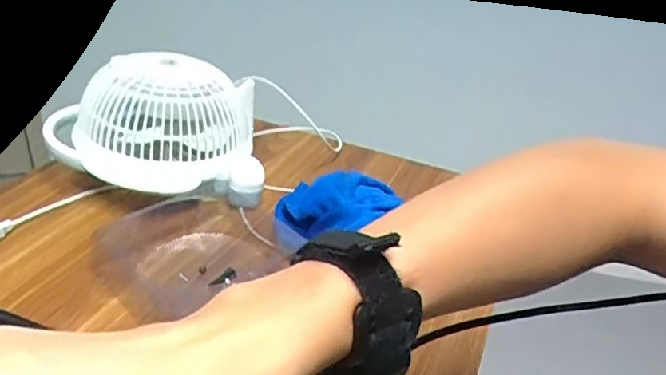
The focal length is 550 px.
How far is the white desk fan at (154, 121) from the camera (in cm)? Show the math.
Edges: (42, 136), (264, 169)
Actual size ≈ 28.9 cm
Size in the image = √((264 − 42)² + (169 − 136)²) = 224 px
Depth = focal length × actual size / size in the image = 550 × 28.9 / 224 = 71.0 cm
